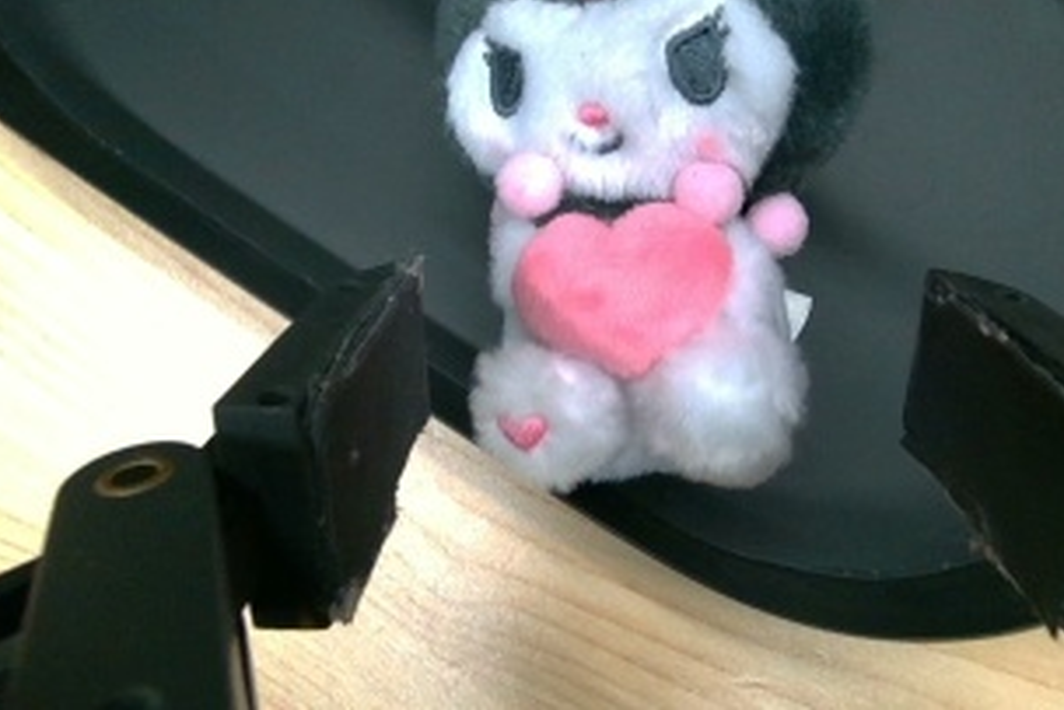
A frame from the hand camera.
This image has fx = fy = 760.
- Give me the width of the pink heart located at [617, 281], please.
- 2.8cm
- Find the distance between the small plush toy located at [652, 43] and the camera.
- 11.2cm
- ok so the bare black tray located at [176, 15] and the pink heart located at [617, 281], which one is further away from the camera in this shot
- the bare black tray
